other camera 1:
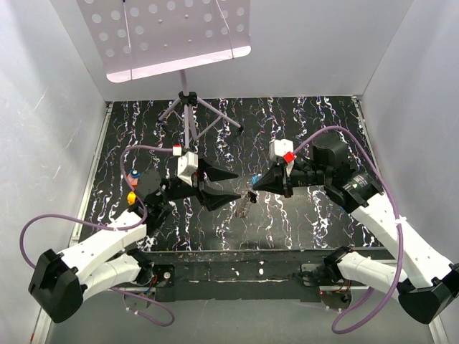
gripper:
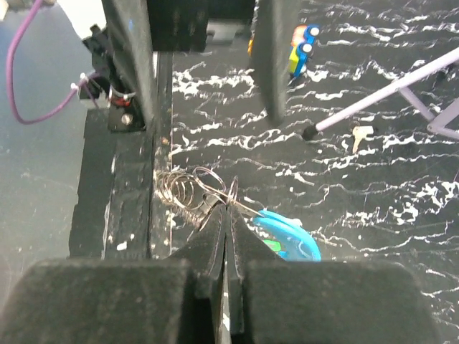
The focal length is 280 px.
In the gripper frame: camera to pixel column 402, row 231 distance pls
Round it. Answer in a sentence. The depth is 0.43 m.
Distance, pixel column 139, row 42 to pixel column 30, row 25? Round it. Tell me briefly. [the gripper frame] 0.68 m
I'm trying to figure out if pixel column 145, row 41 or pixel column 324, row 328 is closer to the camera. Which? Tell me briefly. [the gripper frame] Closer: pixel column 324, row 328
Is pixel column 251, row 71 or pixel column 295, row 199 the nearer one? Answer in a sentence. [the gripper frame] Pixel column 295, row 199 is closer to the camera.
